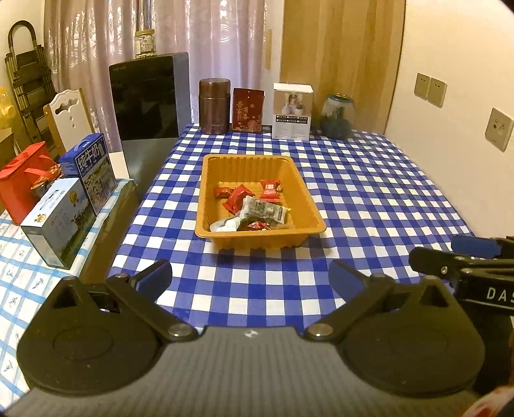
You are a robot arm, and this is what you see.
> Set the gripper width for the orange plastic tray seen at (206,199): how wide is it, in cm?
21.4 centimetres
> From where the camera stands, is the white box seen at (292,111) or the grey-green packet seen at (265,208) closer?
the grey-green packet
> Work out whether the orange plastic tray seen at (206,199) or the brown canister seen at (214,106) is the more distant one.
the brown canister
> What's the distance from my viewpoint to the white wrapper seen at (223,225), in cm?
42.8 centimetres
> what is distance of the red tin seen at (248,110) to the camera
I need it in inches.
31.3 inches
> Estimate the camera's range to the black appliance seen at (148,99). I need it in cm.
90.7 centimetres
